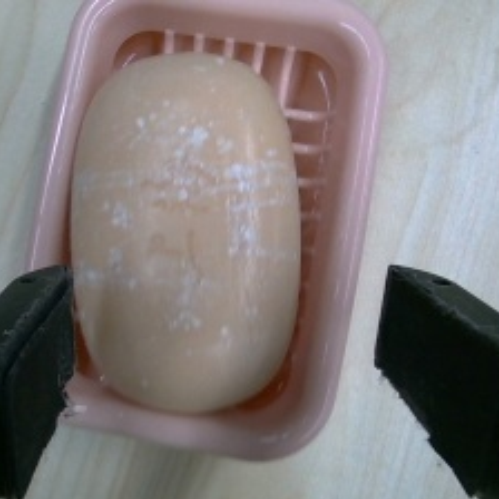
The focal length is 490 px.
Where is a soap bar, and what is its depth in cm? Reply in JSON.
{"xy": [183, 186], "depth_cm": 11.2}
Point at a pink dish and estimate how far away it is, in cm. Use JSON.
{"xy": [308, 43], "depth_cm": 13.2}
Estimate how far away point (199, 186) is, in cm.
11.2
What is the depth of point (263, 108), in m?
0.117
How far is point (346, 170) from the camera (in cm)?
12.3
